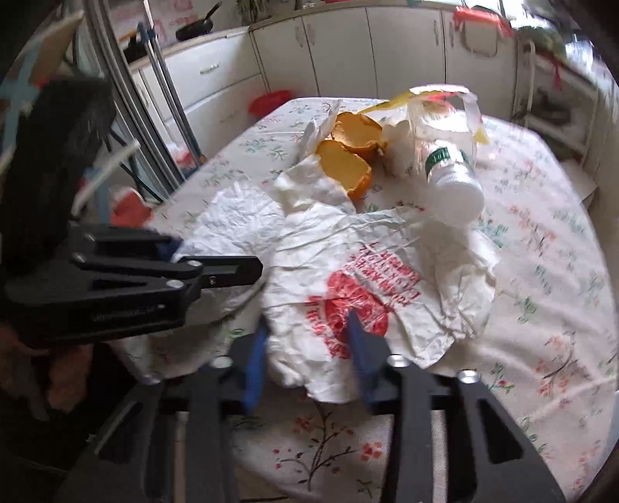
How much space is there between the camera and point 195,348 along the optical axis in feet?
0.426

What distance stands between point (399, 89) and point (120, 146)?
1227 millimetres

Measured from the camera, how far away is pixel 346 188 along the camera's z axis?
0.172 metres

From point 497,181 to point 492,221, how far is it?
6.9 cm

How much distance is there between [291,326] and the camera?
0.110 meters

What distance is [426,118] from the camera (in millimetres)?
159

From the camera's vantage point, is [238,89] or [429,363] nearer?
[429,363]

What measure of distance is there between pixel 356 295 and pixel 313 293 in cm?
2.4

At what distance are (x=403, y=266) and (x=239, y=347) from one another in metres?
0.105

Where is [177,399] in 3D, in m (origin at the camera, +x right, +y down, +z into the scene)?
(-0.044, 0.047, 0.061)

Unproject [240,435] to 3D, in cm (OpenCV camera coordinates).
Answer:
(-3.6, 9.1, 9.5)

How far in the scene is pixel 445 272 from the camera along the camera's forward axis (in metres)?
0.130

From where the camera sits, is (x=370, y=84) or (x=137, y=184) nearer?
(x=137, y=184)

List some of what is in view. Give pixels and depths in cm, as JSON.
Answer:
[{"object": "yellow wrapper", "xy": [438, 95], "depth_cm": 16.1}]

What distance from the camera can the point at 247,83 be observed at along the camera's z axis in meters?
1.125

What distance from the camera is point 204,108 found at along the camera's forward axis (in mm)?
987

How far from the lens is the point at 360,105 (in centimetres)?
33.3

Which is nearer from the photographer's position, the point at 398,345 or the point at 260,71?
the point at 398,345
